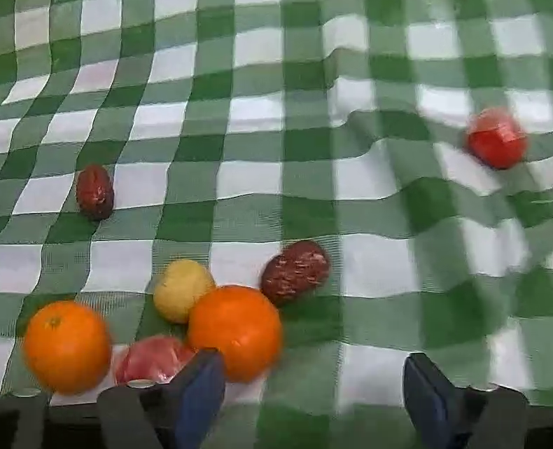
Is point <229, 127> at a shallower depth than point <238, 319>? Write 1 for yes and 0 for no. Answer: 0
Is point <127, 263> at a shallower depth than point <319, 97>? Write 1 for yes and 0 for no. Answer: 1
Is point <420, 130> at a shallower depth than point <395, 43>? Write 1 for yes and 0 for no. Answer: 1
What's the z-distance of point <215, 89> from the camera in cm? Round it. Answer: From the look of it, point <215, 89> is 33 cm from the camera.
